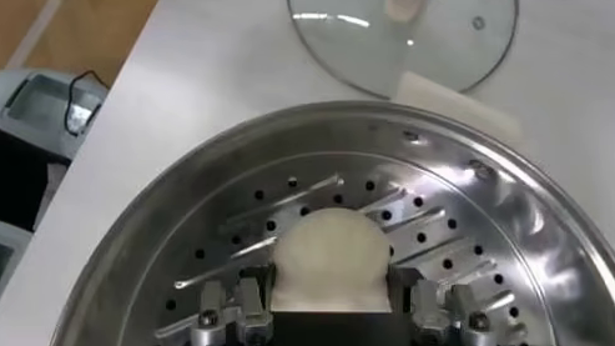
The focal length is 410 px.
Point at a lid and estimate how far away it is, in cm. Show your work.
Location: (401, 8)
Endpoints: (293, 21), (515, 21)
Apparent span = 515 - 293 = 222 px
Real span: about 26.8 cm
Depth = focal length * real span / apparent span = 410 * 26.8 / 222 = 49.5 cm
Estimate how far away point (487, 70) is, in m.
0.479
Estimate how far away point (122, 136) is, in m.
0.435
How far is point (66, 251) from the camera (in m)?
0.404
